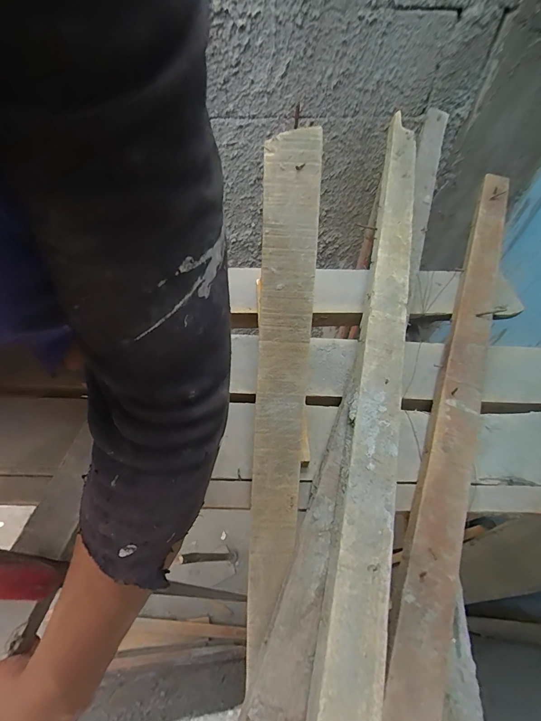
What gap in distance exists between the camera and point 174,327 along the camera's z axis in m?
0.17

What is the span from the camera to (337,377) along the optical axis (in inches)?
20.46

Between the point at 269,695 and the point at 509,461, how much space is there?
15.58 inches

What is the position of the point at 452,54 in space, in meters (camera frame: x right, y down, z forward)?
(0.426, -0.715, 0.792)

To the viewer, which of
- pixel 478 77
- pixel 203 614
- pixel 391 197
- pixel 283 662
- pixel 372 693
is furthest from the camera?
pixel 203 614

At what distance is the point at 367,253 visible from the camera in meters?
1.17

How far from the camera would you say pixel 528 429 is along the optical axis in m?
0.49

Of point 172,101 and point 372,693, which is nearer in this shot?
point 172,101

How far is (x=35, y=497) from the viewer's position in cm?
42.1

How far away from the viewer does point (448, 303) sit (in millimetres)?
644

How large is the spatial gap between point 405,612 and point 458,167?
1101 mm

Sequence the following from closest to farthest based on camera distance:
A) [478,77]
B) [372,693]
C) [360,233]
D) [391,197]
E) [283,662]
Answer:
[372,693]
[283,662]
[391,197]
[478,77]
[360,233]

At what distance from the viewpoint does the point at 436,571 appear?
1.187ft

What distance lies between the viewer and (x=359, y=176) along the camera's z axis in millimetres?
1014

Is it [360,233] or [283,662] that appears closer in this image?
[283,662]

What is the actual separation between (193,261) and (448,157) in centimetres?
107.5

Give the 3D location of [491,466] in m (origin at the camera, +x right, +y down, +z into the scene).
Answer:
(0.295, 0.141, 0.451)

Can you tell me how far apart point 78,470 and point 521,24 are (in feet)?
3.98

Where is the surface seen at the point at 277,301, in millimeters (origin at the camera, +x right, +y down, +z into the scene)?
(7, -60, 344)

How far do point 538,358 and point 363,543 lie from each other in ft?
1.50

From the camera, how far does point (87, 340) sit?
16.6cm

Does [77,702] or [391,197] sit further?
[391,197]

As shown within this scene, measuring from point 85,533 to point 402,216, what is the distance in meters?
0.60
